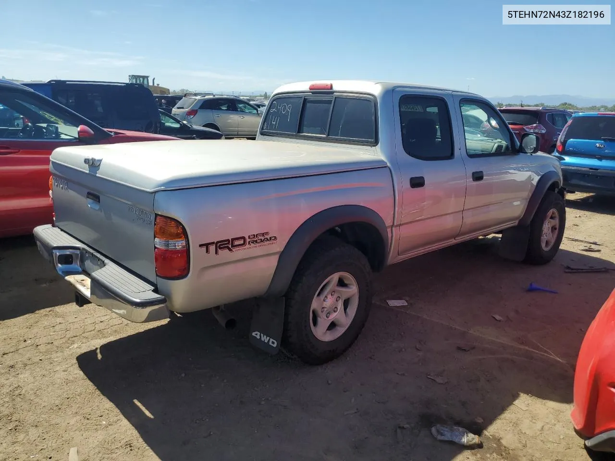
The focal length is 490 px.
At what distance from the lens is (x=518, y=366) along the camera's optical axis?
359 cm

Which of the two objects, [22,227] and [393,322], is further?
[22,227]

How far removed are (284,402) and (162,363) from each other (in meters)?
0.96

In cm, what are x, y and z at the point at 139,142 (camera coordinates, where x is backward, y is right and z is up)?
(-393, -134, 70)

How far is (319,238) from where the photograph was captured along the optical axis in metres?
3.35

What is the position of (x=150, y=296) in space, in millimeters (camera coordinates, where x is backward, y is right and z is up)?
(-2605, -829, -347)

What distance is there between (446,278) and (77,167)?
149 inches

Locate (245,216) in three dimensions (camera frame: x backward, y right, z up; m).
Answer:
(-2.71, -0.34, 0.08)

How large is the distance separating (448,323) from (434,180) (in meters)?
1.24

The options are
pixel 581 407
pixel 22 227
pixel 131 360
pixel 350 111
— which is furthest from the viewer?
pixel 22 227

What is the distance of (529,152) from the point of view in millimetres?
5258

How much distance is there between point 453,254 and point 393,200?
2857mm

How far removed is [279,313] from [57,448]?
1.41 meters

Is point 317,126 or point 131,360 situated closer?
point 131,360

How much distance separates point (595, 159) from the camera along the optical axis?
29.4 ft

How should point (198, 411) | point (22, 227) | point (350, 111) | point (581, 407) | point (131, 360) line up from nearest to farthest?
point (581, 407) < point (198, 411) < point (131, 360) < point (350, 111) < point (22, 227)

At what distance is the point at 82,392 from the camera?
3.08 m

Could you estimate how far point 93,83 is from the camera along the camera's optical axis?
9922 mm

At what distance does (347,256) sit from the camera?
11.0 ft

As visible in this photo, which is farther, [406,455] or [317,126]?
[317,126]

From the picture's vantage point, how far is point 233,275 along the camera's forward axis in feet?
9.09

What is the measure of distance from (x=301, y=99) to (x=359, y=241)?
162cm

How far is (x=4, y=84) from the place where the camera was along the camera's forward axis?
17.1 feet
